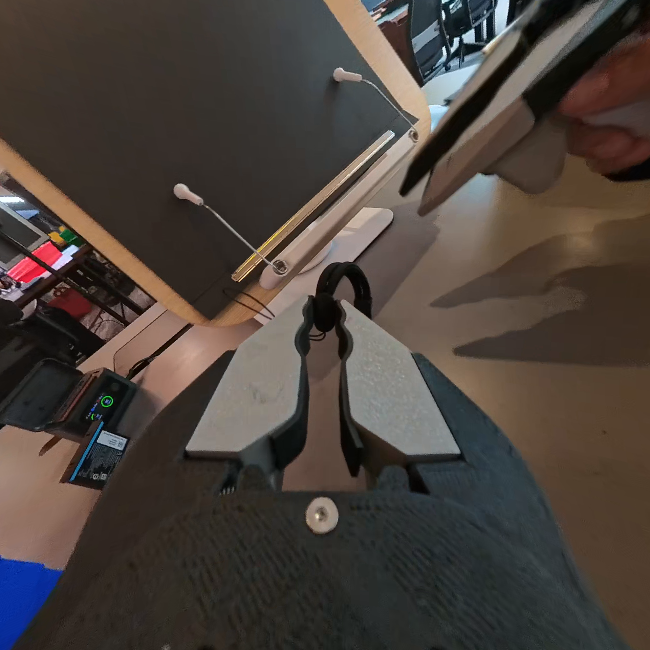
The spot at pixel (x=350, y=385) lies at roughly 8 centimetres from the camera.
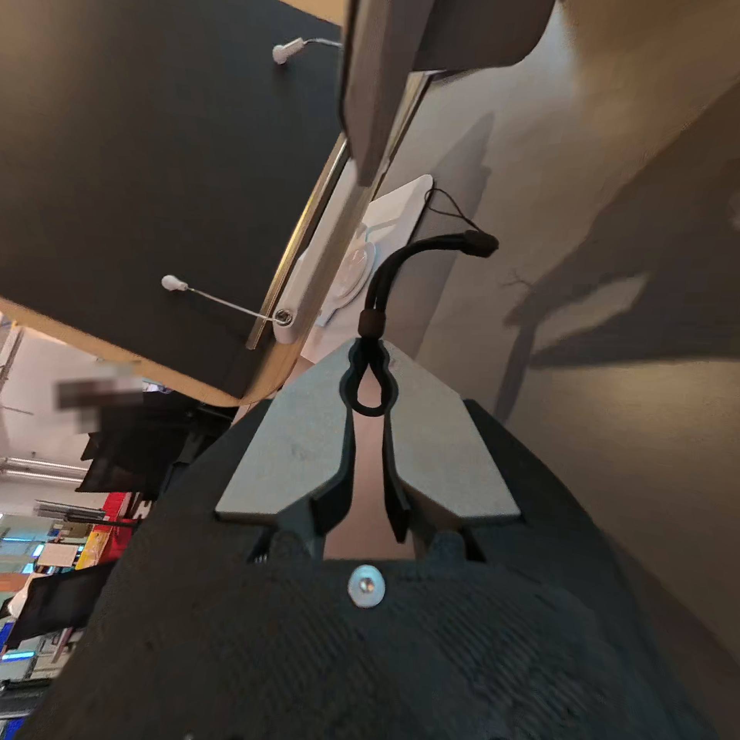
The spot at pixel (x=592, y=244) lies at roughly 15 centimetres from the camera.
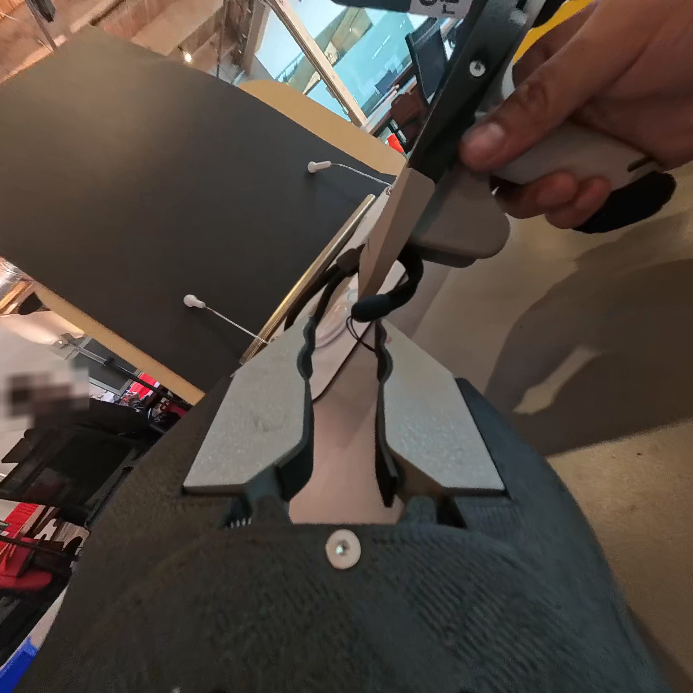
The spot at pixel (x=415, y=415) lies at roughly 8 centimetres from the camera.
